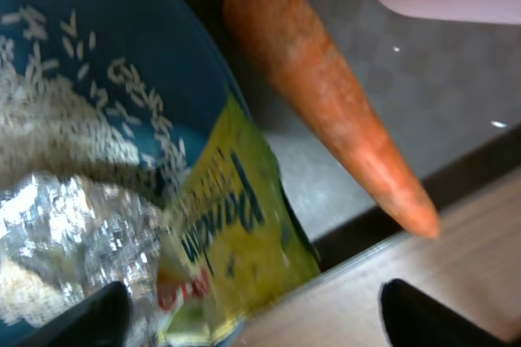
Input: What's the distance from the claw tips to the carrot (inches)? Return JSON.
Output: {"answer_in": 3.4}
